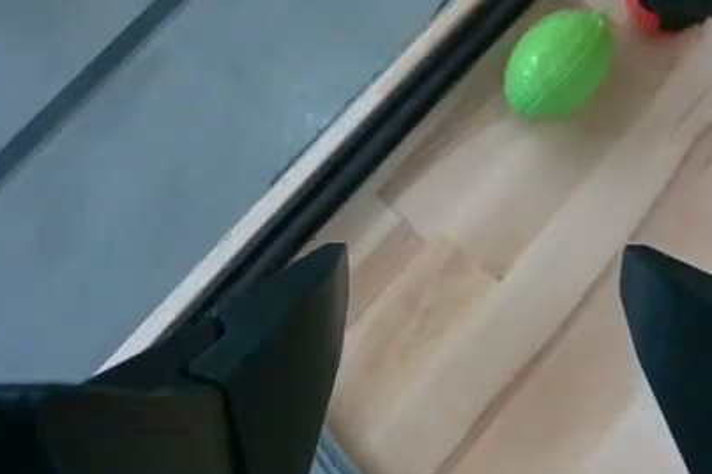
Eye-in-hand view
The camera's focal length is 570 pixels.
Work out how much the end effector should move sideways and vertically to point at the green fruit seen at 560,62. I need it in millimetres. A rough figure will do. Spell it out.
=> Fifty-four millimetres right, six millimetres up.
how far is the green fruit seen at 560,62 in front of gripper along the direction its pointing
I need it in millimetres. A rough figure will do. Spell it out.
=> One hundred ninety-eight millimetres.
